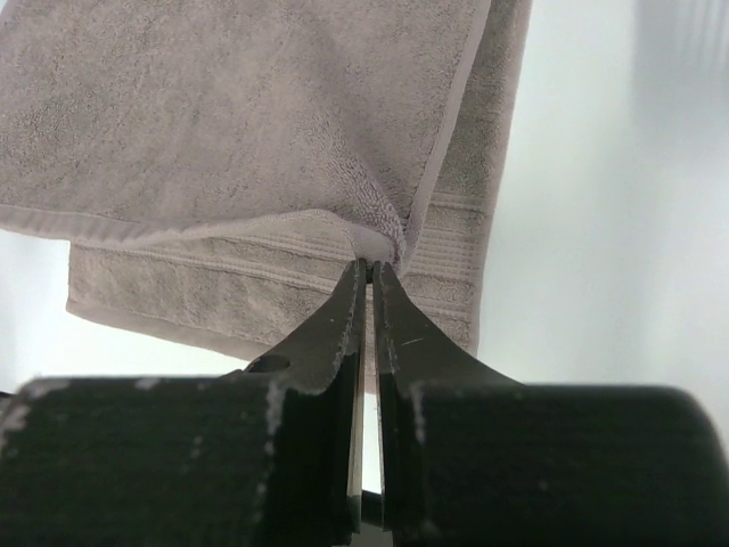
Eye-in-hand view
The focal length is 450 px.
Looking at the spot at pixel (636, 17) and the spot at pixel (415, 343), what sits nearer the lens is the spot at pixel (415, 343).
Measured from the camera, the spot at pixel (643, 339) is 9.4 inches away.
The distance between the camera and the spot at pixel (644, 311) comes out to 9.4 inches.
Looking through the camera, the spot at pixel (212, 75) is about 10.4 inches away.
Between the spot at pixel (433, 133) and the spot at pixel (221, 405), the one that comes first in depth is the spot at pixel (221, 405).
